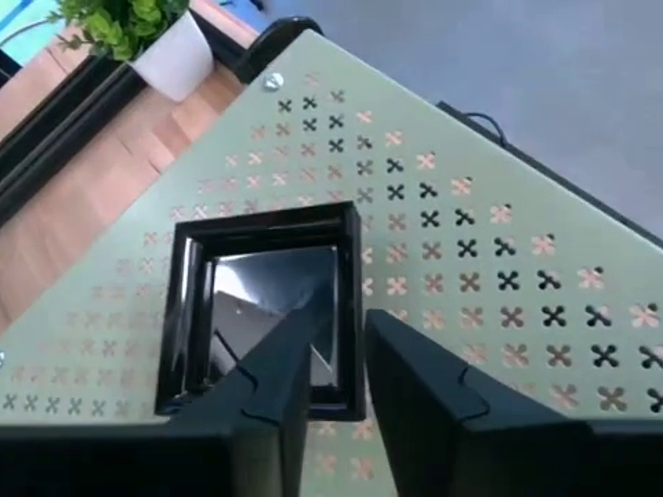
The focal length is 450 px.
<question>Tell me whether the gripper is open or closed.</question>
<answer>Slightly open, nearly closed</answer>
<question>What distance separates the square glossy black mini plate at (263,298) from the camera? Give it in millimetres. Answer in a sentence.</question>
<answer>I'd estimate 146 mm.</answer>
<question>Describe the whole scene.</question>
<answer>A glossy black square dish sits on a pale green panel perforated with rows of flower-like cutouts, with dark gripper fingers reaching in from the bottom. At the upper left, a green leafy plant in a white pot is near a wood-toned surface and black bars. A plain grey surface fills the upper right.</answer>
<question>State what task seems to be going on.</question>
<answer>The gripper seems to be picking up or placing a black square dish on the green panel.</answer>
